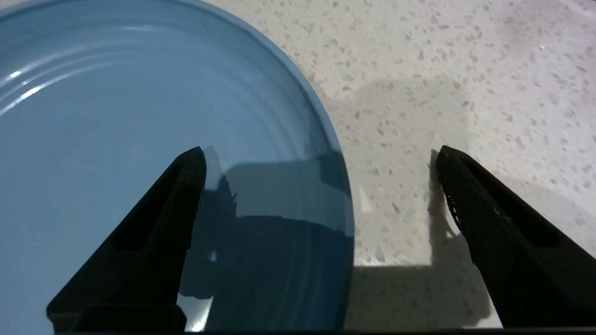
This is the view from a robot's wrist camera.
> Is the point at (311, 301) nearer to the camera than the point at (70, 131), or the other way round?
the point at (311, 301)
> What depth would a depth sensor at the camera report for the point at (78, 246)? [inches]
About 5.1 inches.
> From where this photo was taken, how far away is the blue plate at (116, 139)? [inches]
Estimated at 5.5 inches.
> The point at (44, 15) — depth? [inches]
Somewhere near 5.3 inches.
> Quick one: the point at (172, 31) nearer the lens than the point at (411, 321)? Answer yes or no.
no
> How far off is the point at (387, 183) from whoever took this picture? [inches]
Approximately 5.0 inches.
> Compute the norm of the vector from the blue plate at (116, 139) to the point at (70, 131). [inches]
roughly 0.9 inches
